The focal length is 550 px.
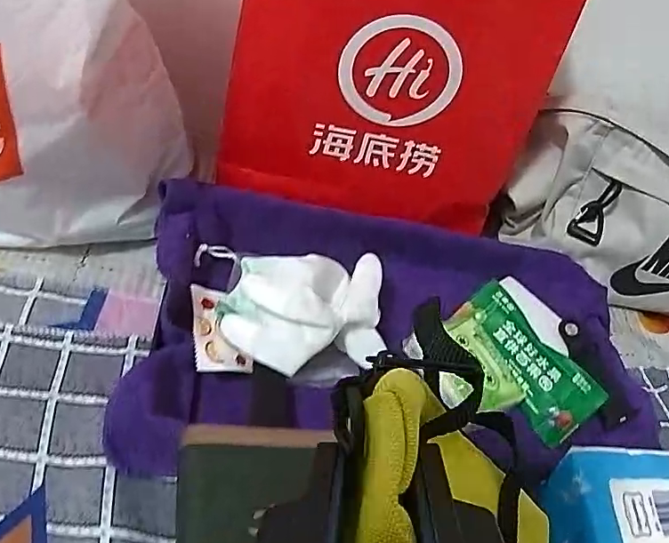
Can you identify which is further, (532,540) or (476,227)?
(476,227)

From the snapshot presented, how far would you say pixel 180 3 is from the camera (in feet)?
1.36

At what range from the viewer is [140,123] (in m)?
0.33

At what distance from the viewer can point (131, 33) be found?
291 millimetres

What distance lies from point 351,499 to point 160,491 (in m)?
0.20

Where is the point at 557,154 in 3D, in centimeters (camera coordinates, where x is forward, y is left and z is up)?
(44.3, -19.2, 10.6)

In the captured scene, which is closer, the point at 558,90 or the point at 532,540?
the point at 532,540

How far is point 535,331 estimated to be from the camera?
0.38 meters

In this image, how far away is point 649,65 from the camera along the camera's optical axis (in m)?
0.48

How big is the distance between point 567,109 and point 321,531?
43.2 cm

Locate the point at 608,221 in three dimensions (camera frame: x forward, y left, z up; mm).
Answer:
(445, -244, 49)

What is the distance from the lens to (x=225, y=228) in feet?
1.31

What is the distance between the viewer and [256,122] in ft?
1.26

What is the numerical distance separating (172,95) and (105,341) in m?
0.18

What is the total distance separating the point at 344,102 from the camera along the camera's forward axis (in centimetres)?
37.4

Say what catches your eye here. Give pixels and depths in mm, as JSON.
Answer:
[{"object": "Haidilao paper bag", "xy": [401, 59], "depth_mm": 352}, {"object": "book", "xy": [232, 495], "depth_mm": 211}, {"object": "Miniso bag", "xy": [17, 5], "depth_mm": 225}]

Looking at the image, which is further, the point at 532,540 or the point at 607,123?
the point at 607,123

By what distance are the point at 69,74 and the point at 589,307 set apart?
16.30 inches
